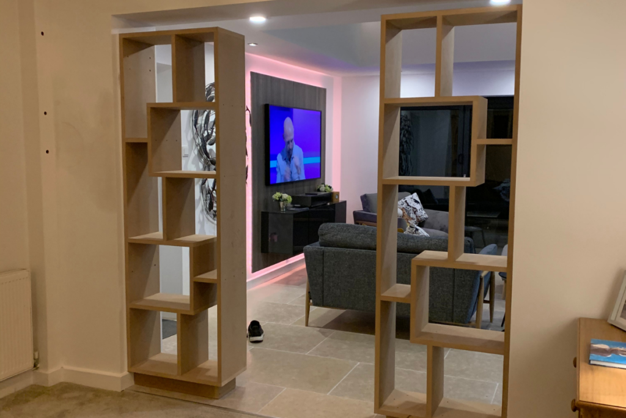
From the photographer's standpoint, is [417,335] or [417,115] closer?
[417,335]

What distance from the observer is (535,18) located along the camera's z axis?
2.28 m

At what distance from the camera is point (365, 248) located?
4.14 m

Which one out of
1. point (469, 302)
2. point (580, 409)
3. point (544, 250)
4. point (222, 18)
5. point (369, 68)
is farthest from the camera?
point (369, 68)

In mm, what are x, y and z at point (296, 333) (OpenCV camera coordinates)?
(-131, 970, 4367)

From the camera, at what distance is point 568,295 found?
235 centimetres

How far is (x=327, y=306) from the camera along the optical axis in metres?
4.34

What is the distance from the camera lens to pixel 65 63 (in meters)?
3.17

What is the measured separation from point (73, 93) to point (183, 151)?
171 cm

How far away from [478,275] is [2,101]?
316 cm

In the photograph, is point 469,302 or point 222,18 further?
point 469,302

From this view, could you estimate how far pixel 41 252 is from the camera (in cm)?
323

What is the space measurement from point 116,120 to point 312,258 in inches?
72.5

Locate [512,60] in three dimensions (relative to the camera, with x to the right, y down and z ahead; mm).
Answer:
(2371, -1757, 6668)

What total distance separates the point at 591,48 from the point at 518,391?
1466 millimetres

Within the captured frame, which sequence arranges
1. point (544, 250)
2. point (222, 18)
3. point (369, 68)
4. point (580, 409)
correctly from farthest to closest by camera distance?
point (369, 68) > point (222, 18) > point (544, 250) > point (580, 409)

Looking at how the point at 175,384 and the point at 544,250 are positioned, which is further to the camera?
the point at 175,384

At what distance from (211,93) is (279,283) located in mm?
2193

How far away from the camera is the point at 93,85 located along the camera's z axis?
3.13 meters

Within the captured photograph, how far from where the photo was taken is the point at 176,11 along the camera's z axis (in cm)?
294

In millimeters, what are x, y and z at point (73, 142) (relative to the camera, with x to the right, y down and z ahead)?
(-1365, -380, 3201)

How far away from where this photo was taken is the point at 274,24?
4.46m

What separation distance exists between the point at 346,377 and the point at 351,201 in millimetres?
5030
